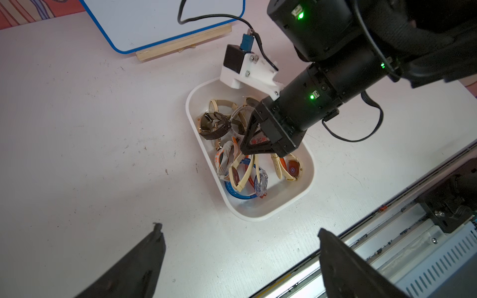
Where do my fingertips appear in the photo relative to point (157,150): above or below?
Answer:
below
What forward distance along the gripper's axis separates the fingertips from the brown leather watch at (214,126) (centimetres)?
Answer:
approximately 24.1 cm
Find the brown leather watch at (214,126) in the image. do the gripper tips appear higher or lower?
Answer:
lower
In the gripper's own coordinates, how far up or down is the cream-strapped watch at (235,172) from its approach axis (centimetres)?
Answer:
8.5 cm down
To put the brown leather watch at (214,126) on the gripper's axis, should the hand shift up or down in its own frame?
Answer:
down
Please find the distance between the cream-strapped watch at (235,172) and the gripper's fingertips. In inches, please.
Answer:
approximately 8.0 in
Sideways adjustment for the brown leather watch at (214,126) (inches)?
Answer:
1.9 in left
